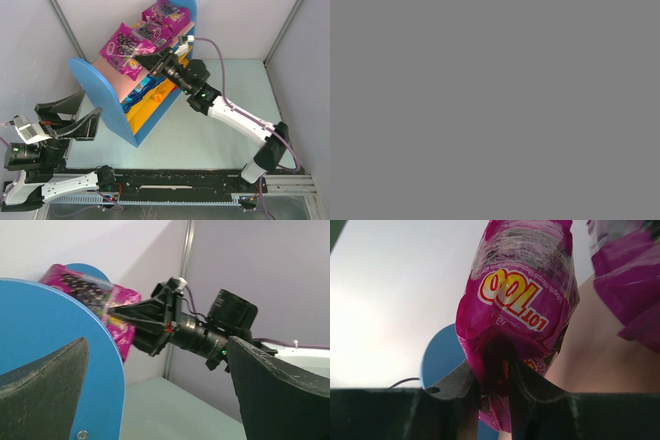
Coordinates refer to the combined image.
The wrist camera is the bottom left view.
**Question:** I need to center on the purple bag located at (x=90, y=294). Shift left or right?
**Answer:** Left

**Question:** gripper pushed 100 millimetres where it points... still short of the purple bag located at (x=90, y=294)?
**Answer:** Yes

